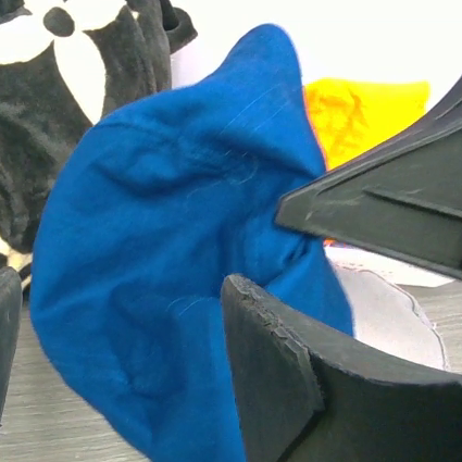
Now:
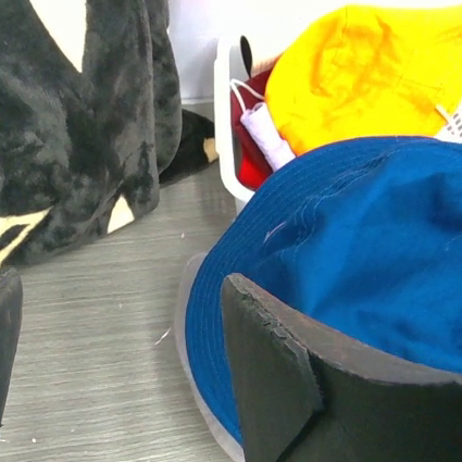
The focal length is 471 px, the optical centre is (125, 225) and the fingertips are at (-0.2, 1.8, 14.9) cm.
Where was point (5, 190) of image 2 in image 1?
[28, 230]
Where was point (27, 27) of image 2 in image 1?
[56, 92]
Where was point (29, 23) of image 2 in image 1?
[58, 89]
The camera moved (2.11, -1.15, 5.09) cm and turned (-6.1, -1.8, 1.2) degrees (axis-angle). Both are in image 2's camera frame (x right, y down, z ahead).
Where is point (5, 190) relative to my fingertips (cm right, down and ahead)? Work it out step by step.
Same point in image 1: (28, 230)
Lens distortion: small
With the camera's turn undone = (28, 230) rotated by (6.1, 1.8, -1.2) degrees = (43, 182)
Parallax in x = 43 - 5 = 38 px
Pixels from centre = 43 - 125 = -82 px
Depth = (focal length * move right - pixels from centre * move ahead) / parallax = (471 * 2.11 - (-82) * 5.09) / 38 = (993.81 - (-417.38)) / 38 = 1411.19 / 38 = 37.1 cm
Right of the camera = (x - centre x) * depth / focal length = (5 - 125) * 37.1 / 471 = -9.5 cm
Down from the camera = (y - centre y) * depth / focal length = (190 - 225) * 37.1 / 471 = -2.8 cm
Offset = (right, down, depth) - fingertips = (-9.5, -2.8, 37.1) - (-0.2, 1.8, 14.9) = (-9.3, -4.6, 22.2) cm
Between the fingers? no
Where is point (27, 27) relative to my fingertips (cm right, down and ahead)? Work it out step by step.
Same point in image 1: (56, 92)
Lens distortion: small
With the camera's turn undone = (56, 92) rotated by (6.1, 1.8, -1.2) degrees = (65, 38)
Parallax in x = 65 - 27 = 38 px
Pixels from centre = 65 - 125 = -60 px
Depth = (focal length * move right - pixels from centre * move ahead) / parallax = (471 * 2.11 - (-60) * 5.09) / 38 = (993.81 - (-305.4)) / 38 = 1299.21 / 38 = 34.2 cm
Right of the camera = (x - centre x) * depth / focal length = (27 - 125) * 34.2 / 471 = -7.1 cm
Down from the camera = (y - centre y) * depth / focal length = (27 - 225) * 34.2 / 471 = -14.4 cm
Offset = (right, down, depth) - fingertips = (-7.1, -14.4, 34.2) - (-0.2, 1.8, 14.9) = (-6.9, -16.2, 19.3) cm
Between the fingers? no
